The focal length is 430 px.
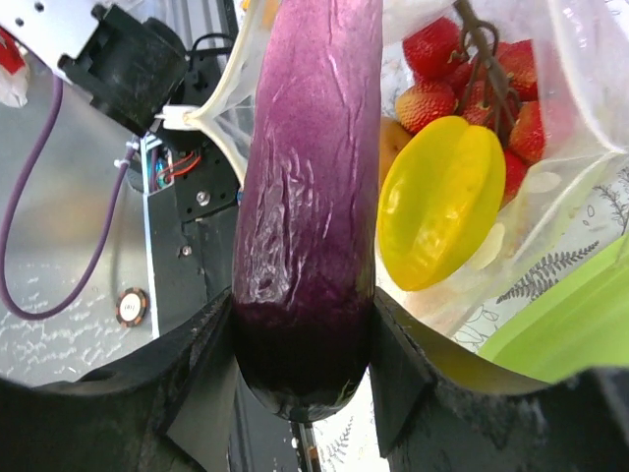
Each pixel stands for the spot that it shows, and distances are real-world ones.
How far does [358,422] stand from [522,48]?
0.28 meters

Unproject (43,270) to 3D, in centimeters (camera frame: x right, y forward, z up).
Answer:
(-32.0, 49.1, -4.1)

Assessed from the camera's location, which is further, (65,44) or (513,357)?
(65,44)

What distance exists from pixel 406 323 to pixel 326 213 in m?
0.03

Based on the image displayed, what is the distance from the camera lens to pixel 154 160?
471 millimetres

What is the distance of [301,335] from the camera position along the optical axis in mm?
114

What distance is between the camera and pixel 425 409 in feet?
0.23

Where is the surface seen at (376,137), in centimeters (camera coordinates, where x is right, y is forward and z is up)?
(1.7, 11.7, 2.7)

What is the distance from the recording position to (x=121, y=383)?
6.3cm

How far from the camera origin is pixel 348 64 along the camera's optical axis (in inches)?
4.41

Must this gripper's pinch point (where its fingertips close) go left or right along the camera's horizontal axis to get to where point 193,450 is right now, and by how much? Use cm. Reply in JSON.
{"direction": "left", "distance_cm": 1.9}

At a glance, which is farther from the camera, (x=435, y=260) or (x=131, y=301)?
(x=131, y=301)

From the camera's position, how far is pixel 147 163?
0.48 meters

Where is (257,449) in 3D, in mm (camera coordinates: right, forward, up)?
(-45, 336, -171)

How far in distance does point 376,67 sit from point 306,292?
6.4 cm

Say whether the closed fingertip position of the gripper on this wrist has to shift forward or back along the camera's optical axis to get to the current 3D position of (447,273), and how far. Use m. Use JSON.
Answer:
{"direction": "forward", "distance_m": 0.088}

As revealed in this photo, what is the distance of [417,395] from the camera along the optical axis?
0.07 meters

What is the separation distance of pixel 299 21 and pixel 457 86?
0.616 feet

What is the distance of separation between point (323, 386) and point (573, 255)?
9.92 inches

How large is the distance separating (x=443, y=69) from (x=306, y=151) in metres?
0.19

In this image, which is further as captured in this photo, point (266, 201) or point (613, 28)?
point (613, 28)

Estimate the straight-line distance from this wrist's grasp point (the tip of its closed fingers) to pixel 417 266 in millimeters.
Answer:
100

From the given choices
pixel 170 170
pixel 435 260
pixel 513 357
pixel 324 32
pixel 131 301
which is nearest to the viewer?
pixel 324 32

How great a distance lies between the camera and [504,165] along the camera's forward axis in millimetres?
226

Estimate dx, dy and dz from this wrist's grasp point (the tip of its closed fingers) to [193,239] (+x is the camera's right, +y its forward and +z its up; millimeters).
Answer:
(-116, 268, 17)

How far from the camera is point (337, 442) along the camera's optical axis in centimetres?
31.8

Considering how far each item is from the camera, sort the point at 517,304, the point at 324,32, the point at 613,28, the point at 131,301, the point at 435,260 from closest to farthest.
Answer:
the point at 324,32 < the point at 435,260 < the point at 517,304 < the point at 613,28 < the point at 131,301
